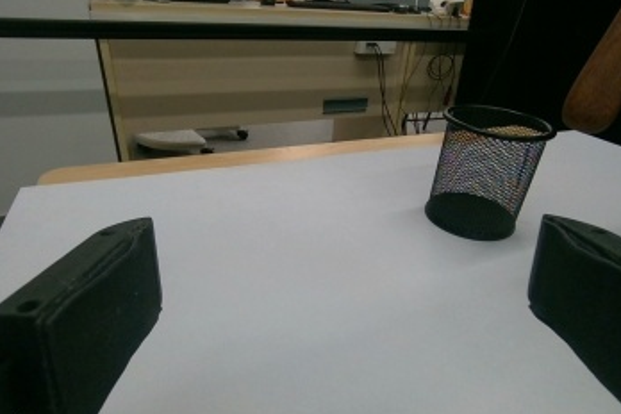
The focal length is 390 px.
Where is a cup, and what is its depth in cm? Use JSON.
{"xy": [496, 138], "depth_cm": 29.7}
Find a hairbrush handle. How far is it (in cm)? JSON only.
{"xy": [596, 95], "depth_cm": 24.6}
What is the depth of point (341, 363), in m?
0.220
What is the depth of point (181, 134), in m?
1.968
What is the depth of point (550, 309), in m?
0.085
